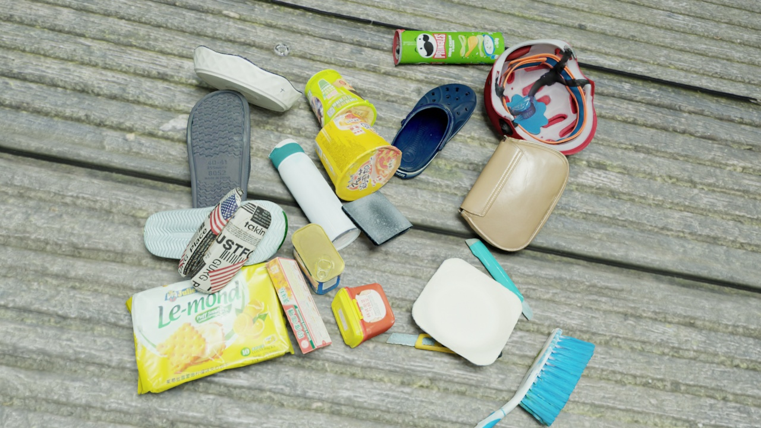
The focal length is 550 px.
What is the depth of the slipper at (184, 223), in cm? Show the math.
Opposite edges: (143, 232), (287, 232)
Real size across the line of sight ≈ 24.0 cm
Apparent size = 287 - 143 = 144 px
Depth = focal length × real size / apparent size = 550 × 24.0 / 144 = 91.7 cm
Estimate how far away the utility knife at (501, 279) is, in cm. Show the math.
Opposite edges: (469, 238), (532, 315)
Real size across the line of sight ≈ 18.1 cm
Apparent size = √((532 - 469)² + (315 - 238)²) = 99 px
Depth = focal length × real size / apparent size = 550 × 18.1 / 99 = 100.6 cm
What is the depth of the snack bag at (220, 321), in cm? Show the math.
Opposite edges: (135, 347), (281, 305)
Real size across the line of sight ≈ 24.0 cm
Apparent size = √((281 - 135)² + (347 - 305)²) = 152 px
Depth = focal length × real size / apparent size = 550 × 24.0 / 152 = 86.8 cm
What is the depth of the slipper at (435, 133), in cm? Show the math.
Opposite edges: (471, 88), (394, 174)
Real size across the line of sight ≈ 22.7 cm
Apparent size = √((471 - 394)² + (174 - 88)²) = 115 px
Depth = focal length × real size / apparent size = 550 × 22.7 / 115 = 108.6 cm
